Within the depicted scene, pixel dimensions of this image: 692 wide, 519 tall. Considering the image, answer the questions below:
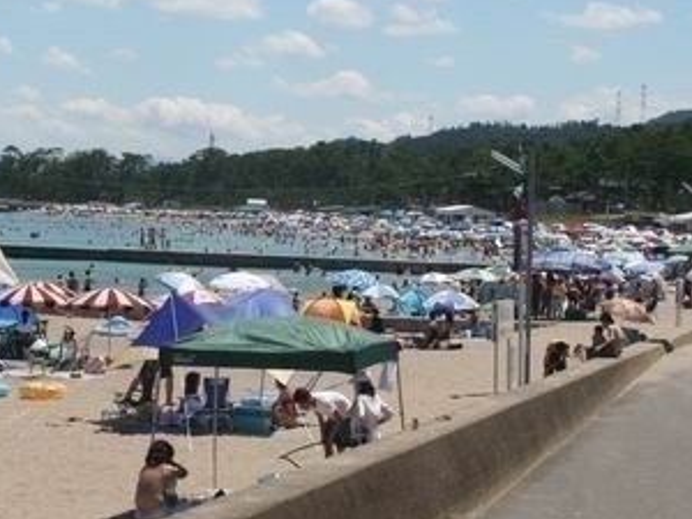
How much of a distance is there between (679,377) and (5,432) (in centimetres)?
976

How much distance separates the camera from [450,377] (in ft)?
109

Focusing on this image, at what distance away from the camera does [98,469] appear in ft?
63.5

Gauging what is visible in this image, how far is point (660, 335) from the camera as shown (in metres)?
33.2

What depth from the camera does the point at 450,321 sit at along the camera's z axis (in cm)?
4293

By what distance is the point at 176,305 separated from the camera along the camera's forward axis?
22121mm

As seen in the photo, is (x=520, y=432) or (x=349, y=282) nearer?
(x=520, y=432)

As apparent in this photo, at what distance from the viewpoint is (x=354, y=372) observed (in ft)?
56.0

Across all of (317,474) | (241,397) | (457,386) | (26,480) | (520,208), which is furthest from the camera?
(457,386)

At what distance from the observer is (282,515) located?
8662 mm

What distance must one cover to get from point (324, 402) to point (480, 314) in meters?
29.6

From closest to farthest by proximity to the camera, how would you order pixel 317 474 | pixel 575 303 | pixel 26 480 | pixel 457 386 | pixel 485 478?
pixel 317 474 < pixel 485 478 < pixel 26 480 < pixel 457 386 < pixel 575 303

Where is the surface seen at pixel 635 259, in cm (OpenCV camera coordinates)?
(1111, -4, 6417)

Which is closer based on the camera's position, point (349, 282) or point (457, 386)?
point (457, 386)

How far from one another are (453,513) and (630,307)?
25.7 meters

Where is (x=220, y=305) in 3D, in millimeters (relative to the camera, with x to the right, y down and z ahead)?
(-1781, 657, 23068)

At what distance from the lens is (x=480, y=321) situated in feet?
155

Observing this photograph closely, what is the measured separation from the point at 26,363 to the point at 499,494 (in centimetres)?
2204

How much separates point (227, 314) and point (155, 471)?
887 cm

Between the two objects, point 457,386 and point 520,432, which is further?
point 457,386

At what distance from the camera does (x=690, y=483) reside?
576 inches

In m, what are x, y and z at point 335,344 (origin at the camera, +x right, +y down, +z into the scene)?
(-0.11, 0.88, 17.01)

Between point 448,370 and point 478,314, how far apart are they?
12.3m
